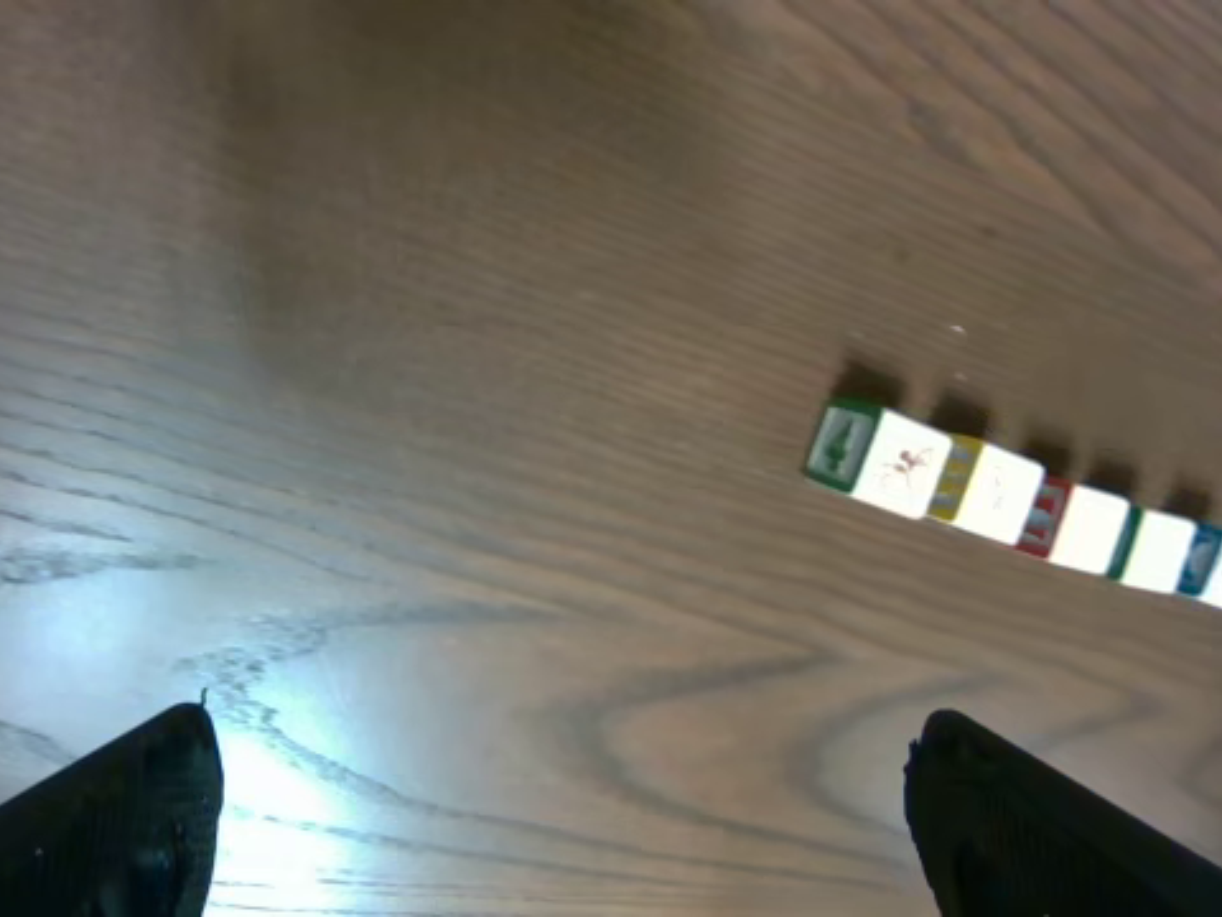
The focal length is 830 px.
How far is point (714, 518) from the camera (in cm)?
27.9
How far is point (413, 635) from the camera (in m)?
0.251
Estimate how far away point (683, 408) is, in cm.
26.7
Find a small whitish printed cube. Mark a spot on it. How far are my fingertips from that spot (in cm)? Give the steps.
Where the fingertips would meet: pixel (558, 753), depth ~ 9.5 cm
Small whitish printed cube: pixel (1151, 556), depth ~ 31.4 cm
Ahead = object depth - fingertip depth = 31.4 - 9.5 = 21.9 cm
Right of the fingertips ~ 22.5 cm
Down from the fingertips ~ 0.3 cm
Straight-line distance = sqrt(ahead**2 + right**2 + down**2) = sqrt(21.9**2 + 22.5**2 + 0.3**2) = 31.4 cm
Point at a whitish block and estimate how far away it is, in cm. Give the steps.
Position in the image: (1095, 510)
Opposite edges: (1077, 568), (1102, 493)
Span in the image = sqrt((1102 - 1077)**2 + (568 - 493)**2) = 79 px
True span ~ 2.9 cm
Distance = focal length * true span / span in the image = 830 * 2.9 / 79 = 30.5 cm
